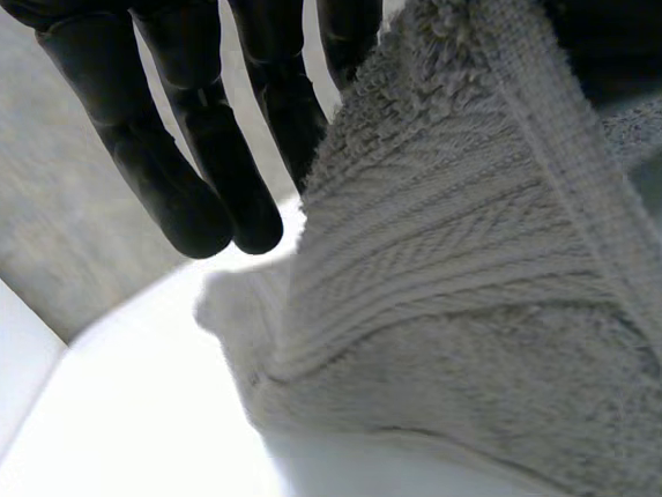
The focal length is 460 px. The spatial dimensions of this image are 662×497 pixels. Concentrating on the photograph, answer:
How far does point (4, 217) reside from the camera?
0.567m

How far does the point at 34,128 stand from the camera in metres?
0.547

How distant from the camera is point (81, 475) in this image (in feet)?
0.994

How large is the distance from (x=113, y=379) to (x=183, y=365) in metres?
0.106

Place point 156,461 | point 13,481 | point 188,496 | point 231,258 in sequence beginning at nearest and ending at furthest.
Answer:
point 188,496, point 156,461, point 13,481, point 231,258

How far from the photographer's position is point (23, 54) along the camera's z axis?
1.717 ft

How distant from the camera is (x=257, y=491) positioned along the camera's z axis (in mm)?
201

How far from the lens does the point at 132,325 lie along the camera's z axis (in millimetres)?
524

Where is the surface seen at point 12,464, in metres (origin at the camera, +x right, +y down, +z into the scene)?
(-0.281, 0.190, 0.389)

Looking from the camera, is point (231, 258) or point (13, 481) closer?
point (13, 481)

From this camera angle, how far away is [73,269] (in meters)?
0.606

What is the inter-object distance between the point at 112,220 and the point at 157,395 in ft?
1.126

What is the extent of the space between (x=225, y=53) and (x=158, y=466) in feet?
1.610

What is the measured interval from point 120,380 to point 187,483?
8.04 inches

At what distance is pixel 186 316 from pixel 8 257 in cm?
31.2

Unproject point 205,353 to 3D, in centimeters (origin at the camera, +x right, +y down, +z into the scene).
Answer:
(-9.8, 8.2, 35.1)

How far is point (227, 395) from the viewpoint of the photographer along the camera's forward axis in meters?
0.281

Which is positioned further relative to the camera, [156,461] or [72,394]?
[72,394]

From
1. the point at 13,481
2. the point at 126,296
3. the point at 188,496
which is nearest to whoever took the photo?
the point at 188,496

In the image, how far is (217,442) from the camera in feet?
0.810

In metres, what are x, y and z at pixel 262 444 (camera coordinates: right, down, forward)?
(-0.034, 0.098, 0.224)

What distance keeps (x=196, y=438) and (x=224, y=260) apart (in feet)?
0.981

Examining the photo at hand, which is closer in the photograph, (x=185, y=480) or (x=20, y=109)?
(x=185, y=480)
